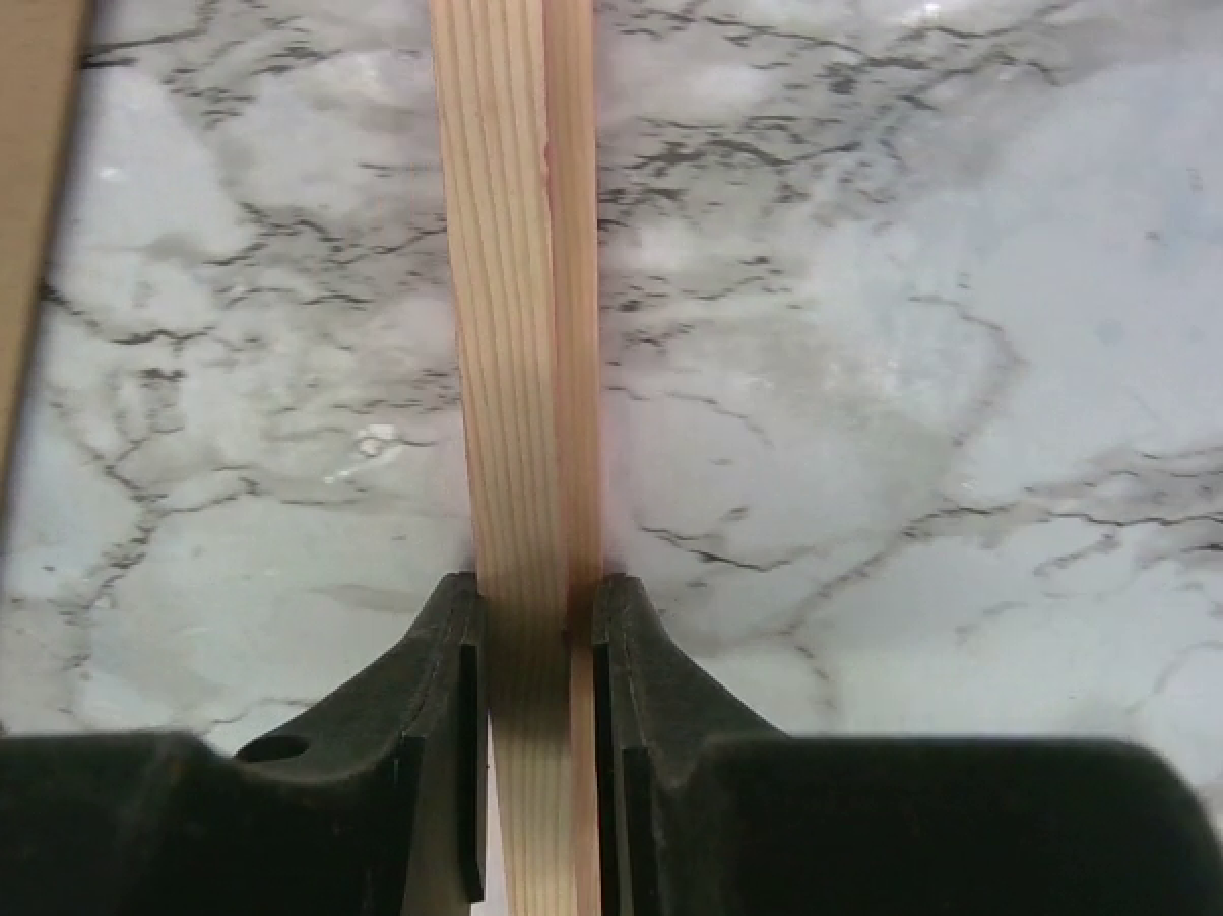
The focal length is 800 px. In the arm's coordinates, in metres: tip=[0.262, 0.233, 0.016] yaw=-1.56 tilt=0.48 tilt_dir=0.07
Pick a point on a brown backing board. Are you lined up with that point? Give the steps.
Brown backing board: at (1, 55)
Spot straight below the gripper: (550, 597)
Gap right in the image ≈ -0.076 m
Gap up in the image ≈ 0.091 m
Image right, in the arm's axes = (cos(yaw), sin(yaw)) = (cos(-1.56), sin(-1.56)) = (0.011, -1.000)
Image up, in the arm's axes = (-sin(yaw), cos(yaw)) = (1.000, 0.011)
Move = gap right * image right + gap up * image up = -0.076 * (0.011, -1.000) + 0.091 * (1.000, 0.011) = (0.090, 0.077) m
Goal = tip + move = (0.262, 0.233) + (0.090, 0.077) = (0.352, 0.310) m
Length of the move = sqrt(0.090^2 + 0.077^2) = 0.118 m
Lined up (within 0.02 m)? 0.118 >= 0.02, so no
